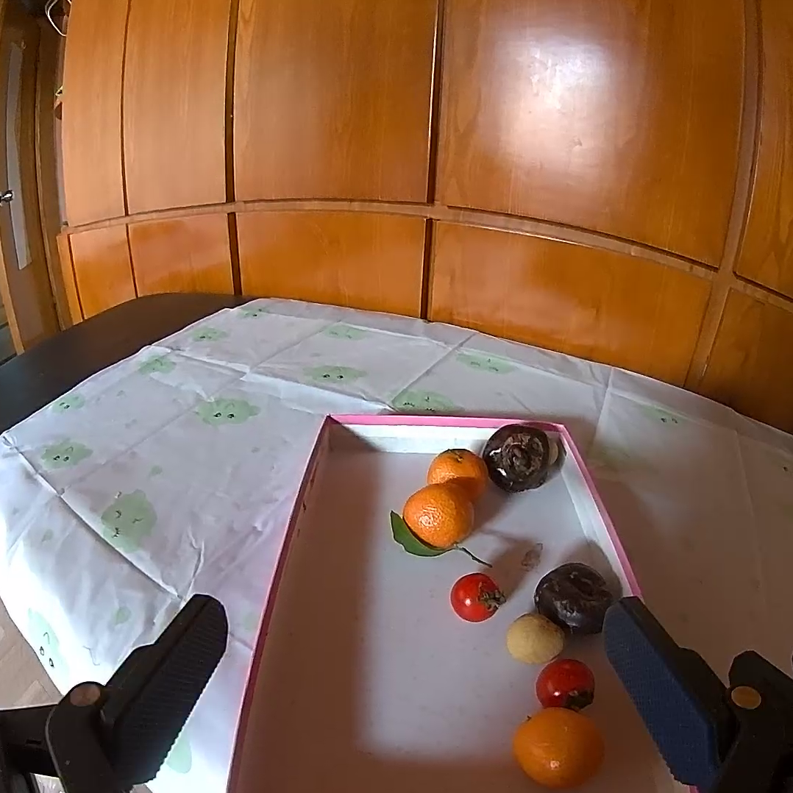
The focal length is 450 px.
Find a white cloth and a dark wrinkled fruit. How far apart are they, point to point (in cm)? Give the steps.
White cloth: pixel (150, 487), depth ≈ 30.6 cm
Dark wrinkled fruit: pixel (518, 454), depth ≈ 29.9 cm
Gap across the image ≈ 27.4 cm
Depth gap = 30.6 - 29.9 = 0.7 cm
Straight-line distance = sqrt(gap across the image^2 + depth gap^2) = sqrt(27.4^2 + 0.7^2) = 27.4 cm
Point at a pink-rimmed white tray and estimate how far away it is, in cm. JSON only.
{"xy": [374, 766], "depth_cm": 16.3}
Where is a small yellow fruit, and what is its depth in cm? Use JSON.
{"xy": [534, 640], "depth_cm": 19.5}
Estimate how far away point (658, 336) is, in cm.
49.2
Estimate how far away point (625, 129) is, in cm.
36.8
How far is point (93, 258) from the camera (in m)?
0.882
